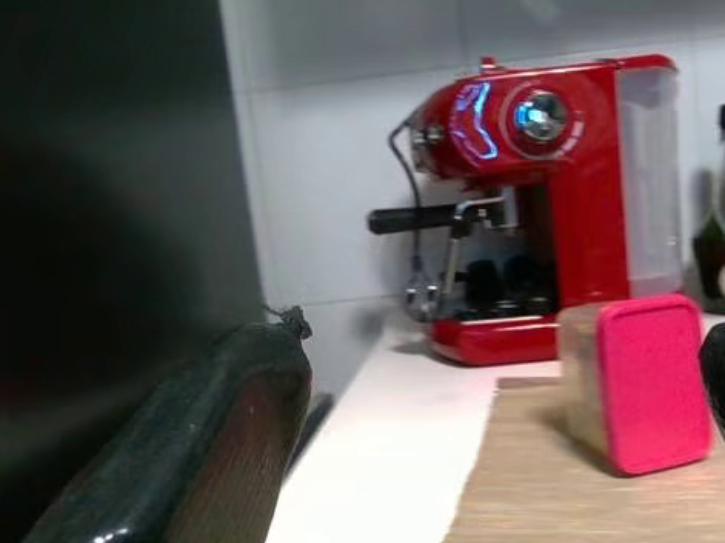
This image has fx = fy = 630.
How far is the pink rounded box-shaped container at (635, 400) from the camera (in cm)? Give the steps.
Physical size ≈ 9.1 cm
Edges: (625, 299), (643, 474)
Size in the image = √((643 − 625)² + (474 − 299)²) = 176 px
Distance from the camera = focal length × physical size / size in the image = 630 × 9.1 / 176 = 32.6 cm
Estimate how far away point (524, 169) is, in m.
0.570
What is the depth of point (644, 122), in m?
0.577
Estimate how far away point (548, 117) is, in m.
0.555
